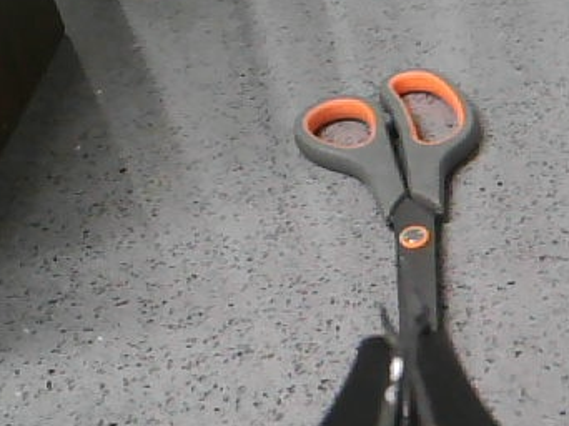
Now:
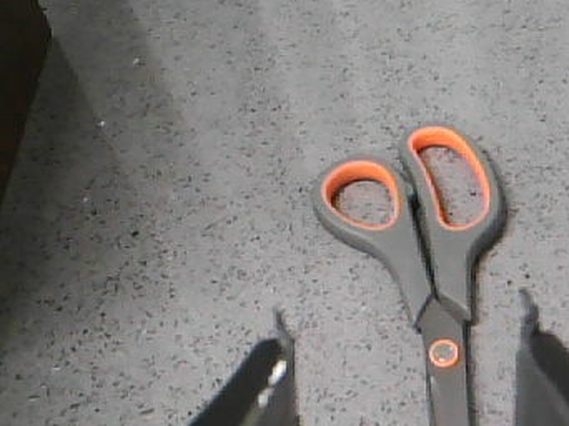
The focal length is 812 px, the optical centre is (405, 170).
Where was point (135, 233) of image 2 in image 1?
[123, 170]
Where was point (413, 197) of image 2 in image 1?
[390, 123]
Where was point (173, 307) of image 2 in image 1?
[155, 222]
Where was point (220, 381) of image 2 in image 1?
[196, 276]
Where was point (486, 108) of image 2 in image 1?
[465, 63]
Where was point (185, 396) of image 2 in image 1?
[161, 289]
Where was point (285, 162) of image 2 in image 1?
[271, 111]
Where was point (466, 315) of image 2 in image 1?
[438, 209]
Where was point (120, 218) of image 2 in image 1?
[110, 159]
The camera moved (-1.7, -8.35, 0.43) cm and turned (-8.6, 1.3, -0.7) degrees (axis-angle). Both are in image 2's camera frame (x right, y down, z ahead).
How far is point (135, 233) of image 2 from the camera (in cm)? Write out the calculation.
Match in image 1: (123, 170)
Lens distortion: small
Without the rotation = (123, 170) rotated by (8.6, -1.3, 0.7) degrees = (99, 43)
Disparity in y = 43 - 233 = -190 px
Pixels from centre = 43 - 170 = -127 px
Depth = (focal length * move down - pixels from centre * move ahead) / disparity = (812 * (-8.35) - (-127) * 0.43) / (-190) = (-6780.2 - (-54.61)) / (-190) = -6725.59 / (-190) = 35.4 cm
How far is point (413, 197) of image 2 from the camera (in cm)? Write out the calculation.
Match in image 1: (390, 123)
Lens distortion: small
Without the rotation = (390, 123) rotated by (8.6, -1.3, 0.7) degrees = (372, -2)
Disparity in y = -2 - 197 = -199 px
Pixels from centre = -2 - 170 = -172 px
Depth = (focal length * move down - pixels from centre * move ahead) / disparity = (812 * (-8.35) - (-172) * 0.43) / (-199) = (-6780.2 - (-73.96)) / (-199) = -6706.24 / (-199) = 33.7 cm
